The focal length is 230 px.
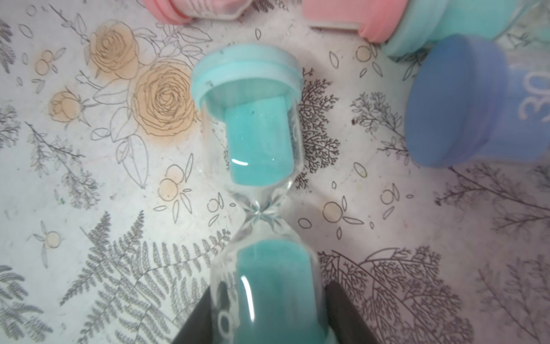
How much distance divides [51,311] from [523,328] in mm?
222

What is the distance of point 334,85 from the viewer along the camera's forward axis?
4.41 inches

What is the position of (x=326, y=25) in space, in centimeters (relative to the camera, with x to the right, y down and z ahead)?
(2.5, -6.5, 10.9)

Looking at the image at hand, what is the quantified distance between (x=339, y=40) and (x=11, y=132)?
0.182 m

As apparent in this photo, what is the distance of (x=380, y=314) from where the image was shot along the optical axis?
106 millimetres

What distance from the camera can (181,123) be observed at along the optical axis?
0.386 ft

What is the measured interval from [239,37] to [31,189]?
13.5 cm

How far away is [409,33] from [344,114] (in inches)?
1.51

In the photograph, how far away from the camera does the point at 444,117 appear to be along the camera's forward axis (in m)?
0.079

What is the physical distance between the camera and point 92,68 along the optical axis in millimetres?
123

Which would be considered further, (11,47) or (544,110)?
(11,47)

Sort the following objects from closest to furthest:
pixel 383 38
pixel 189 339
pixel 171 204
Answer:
pixel 189 339 < pixel 383 38 < pixel 171 204

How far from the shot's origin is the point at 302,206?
0.363ft

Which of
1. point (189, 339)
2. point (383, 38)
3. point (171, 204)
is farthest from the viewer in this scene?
point (171, 204)

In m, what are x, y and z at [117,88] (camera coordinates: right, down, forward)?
(-0.084, -0.042, 0.121)

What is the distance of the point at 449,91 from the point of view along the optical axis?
7.7 centimetres

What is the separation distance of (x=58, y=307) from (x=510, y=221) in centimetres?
22.1

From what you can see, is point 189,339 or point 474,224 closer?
point 189,339

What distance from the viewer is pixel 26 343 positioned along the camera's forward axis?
0.120 m

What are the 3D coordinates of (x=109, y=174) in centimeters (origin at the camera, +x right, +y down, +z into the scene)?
(-8.6, 0.1, 12.0)

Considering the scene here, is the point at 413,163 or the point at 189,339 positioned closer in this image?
the point at 189,339

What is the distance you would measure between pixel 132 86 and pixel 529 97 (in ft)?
0.528

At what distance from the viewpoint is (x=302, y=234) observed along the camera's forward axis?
0.110 metres
